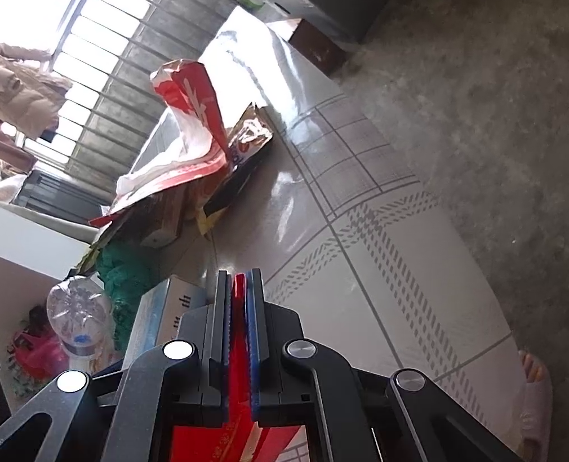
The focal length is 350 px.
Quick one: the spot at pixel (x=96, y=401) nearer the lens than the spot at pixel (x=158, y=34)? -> Yes
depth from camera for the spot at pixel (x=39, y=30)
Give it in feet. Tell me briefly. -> 5.5 ft or so.
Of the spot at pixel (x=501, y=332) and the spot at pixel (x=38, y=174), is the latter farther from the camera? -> Yes
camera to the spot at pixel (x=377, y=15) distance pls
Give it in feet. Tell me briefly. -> Approximately 3.1 ft.
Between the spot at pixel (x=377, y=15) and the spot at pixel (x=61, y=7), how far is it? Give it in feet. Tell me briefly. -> Approximately 7.0 ft.
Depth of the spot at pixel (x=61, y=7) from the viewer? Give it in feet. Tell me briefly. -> 5.4 ft or so.
